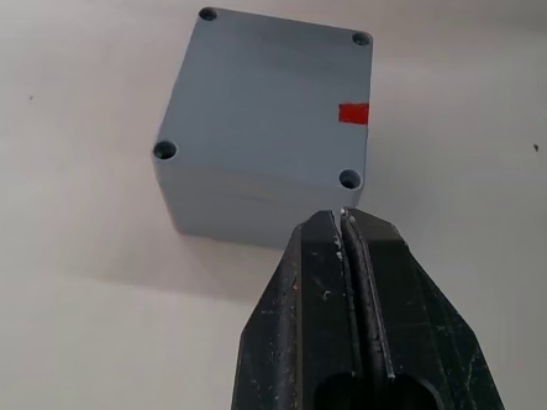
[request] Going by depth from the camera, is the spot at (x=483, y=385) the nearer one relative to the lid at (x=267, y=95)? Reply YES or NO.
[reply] YES
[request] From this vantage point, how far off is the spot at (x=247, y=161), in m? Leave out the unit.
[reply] 0.155
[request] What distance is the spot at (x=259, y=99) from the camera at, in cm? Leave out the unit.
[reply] 16.6
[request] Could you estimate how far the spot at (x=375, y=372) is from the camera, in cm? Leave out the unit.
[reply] 6.0
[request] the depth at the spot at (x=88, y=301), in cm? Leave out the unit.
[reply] 19.3
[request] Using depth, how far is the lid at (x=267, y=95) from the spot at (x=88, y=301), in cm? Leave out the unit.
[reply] 10.7
